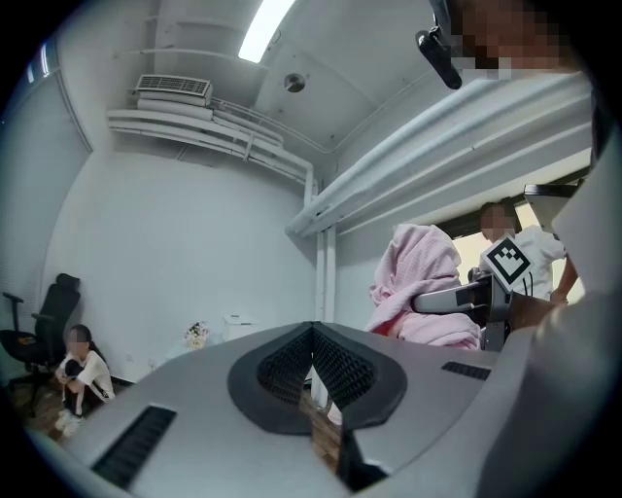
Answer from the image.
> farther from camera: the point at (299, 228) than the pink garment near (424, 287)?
Yes
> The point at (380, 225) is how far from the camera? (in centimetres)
128.3 cm
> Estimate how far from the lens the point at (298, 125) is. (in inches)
64.4 in
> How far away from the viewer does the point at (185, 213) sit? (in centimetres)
122.5 cm
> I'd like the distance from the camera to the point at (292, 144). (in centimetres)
182.4 cm
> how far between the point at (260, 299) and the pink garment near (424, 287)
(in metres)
1.548 m
